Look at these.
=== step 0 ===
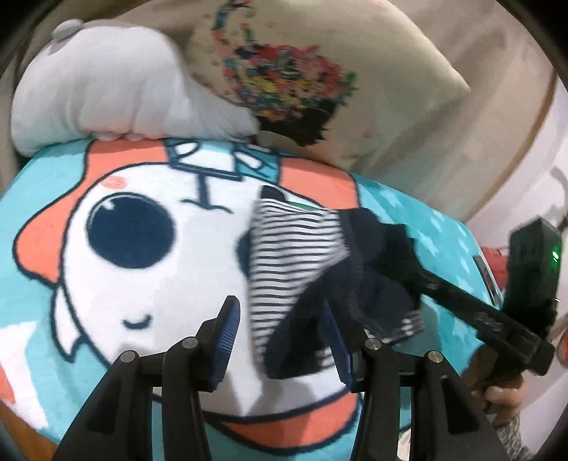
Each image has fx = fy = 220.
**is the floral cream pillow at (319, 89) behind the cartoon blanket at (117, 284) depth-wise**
yes

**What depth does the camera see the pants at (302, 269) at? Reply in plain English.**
I'd say 0.169 m.

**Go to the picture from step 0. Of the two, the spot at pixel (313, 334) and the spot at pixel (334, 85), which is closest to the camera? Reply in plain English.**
The spot at pixel (313, 334) is closest.

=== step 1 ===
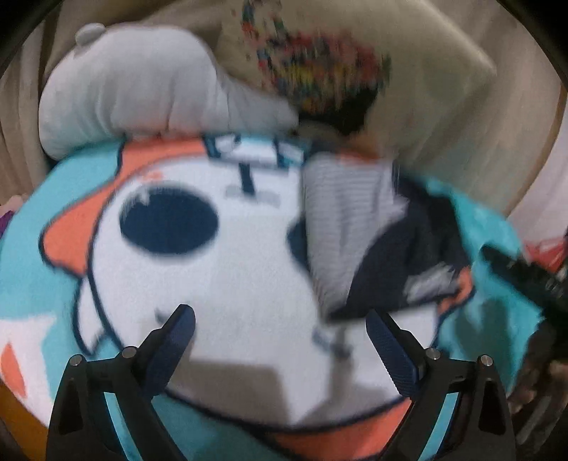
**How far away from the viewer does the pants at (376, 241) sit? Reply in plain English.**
Roughly 0.162 m from the viewpoint.

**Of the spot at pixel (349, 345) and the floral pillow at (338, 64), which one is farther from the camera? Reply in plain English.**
It would be the floral pillow at (338, 64).

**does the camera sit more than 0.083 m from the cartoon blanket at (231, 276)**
yes

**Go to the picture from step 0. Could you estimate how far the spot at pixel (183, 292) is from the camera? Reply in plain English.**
I'd estimate 0.158 m.

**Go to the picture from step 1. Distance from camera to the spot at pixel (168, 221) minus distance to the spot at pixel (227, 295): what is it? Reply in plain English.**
About 0.030 m further away.

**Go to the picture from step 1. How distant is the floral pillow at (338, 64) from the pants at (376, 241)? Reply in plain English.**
That's roughly 0.198 m.

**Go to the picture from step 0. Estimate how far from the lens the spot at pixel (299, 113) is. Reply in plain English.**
Approximately 0.241 m.

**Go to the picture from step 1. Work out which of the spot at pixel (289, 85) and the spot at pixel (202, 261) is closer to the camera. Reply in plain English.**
The spot at pixel (202, 261), it seems.

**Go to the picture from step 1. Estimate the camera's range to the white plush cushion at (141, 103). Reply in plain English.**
Looks like 0.185 m.

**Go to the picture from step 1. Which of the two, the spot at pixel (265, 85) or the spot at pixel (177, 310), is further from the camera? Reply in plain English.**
The spot at pixel (265, 85) sits farther back.

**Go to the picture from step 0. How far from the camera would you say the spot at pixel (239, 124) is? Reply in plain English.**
0.268 m.

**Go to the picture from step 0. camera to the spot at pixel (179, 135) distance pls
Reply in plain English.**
Close to 0.254 m.

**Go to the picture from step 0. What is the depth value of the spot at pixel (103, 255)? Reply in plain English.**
0.145 m.

